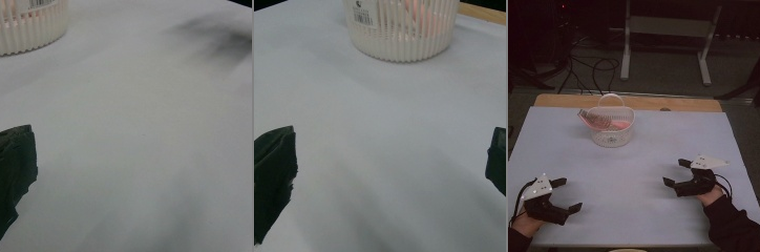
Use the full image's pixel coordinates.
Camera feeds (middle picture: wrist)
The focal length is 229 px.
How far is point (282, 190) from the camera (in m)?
0.08
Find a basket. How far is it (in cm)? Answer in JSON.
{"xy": [402, 26], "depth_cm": 24.9}
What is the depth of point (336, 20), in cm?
40.5
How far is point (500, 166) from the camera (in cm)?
8.5
